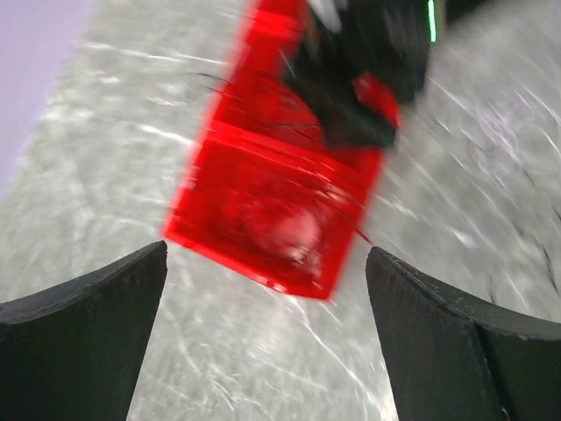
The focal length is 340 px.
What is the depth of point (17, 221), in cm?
49.6
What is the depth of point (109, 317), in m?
0.100
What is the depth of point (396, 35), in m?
0.197
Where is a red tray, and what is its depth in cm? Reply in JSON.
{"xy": [252, 146], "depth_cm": 33.3}
